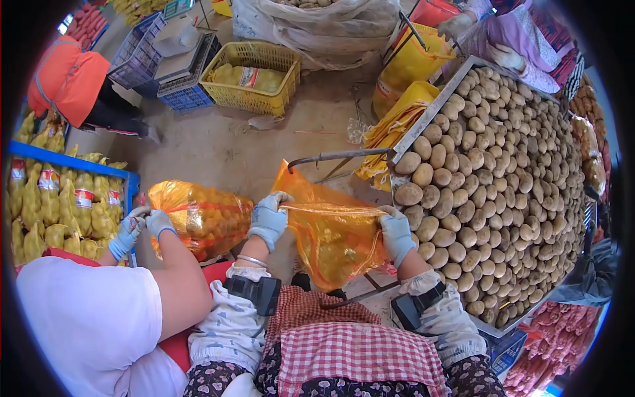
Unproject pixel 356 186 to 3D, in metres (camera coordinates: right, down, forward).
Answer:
(0.249, -0.103, 1.180)

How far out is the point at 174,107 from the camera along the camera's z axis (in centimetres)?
104.3

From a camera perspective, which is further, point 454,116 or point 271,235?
point 454,116

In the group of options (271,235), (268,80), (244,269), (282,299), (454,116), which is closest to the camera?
(244,269)

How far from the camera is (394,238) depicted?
338mm

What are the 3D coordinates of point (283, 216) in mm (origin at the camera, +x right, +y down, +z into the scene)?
(-60, 25, 386)

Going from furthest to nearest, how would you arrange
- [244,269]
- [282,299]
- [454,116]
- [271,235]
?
[282,299], [454,116], [271,235], [244,269]

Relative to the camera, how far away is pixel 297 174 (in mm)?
512

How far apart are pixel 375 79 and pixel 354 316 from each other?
56.42 inches

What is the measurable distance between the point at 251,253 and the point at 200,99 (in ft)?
3.865

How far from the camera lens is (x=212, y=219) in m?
0.613

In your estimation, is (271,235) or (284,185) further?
(284,185)

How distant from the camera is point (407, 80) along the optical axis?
0.748 m

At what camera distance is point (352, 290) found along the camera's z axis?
3.565 feet

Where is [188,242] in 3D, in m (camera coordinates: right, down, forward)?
(-0.377, 0.117, 0.517)

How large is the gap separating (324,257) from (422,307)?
0.831 ft

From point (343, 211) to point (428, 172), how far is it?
224 mm

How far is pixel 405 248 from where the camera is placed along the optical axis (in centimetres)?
33.0

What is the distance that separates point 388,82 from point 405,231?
2.640 feet

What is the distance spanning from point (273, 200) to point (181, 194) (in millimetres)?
357

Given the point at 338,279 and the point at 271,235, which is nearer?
the point at 271,235

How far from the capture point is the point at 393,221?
13.84 inches

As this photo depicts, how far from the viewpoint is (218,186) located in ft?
3.630
